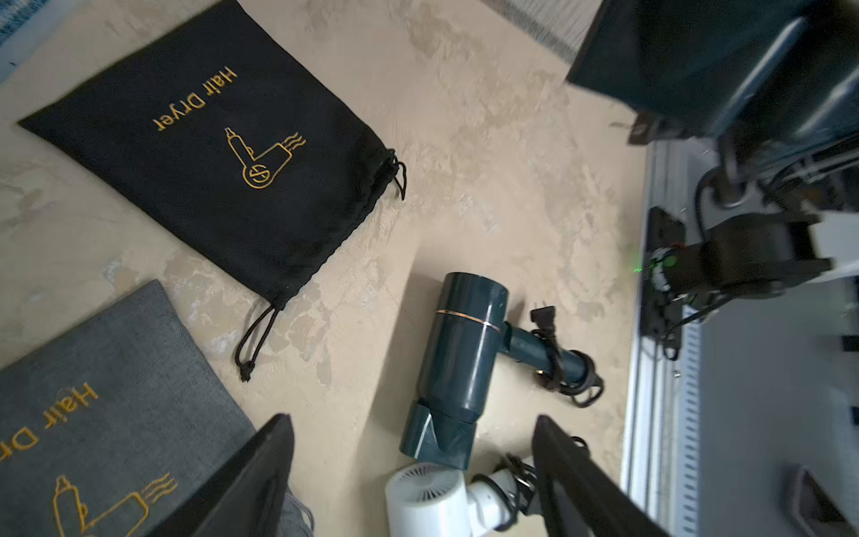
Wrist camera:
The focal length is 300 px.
Seen from the wrist camera, the limp black cloth pouch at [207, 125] sits off the gripper axis vertically, at 6.6cm up.
To be in line with the limp black cloth pouch, the fingertips should slide 19.8cm left.
With respect to the fingers, the dark teal hair dryer is located on the right.
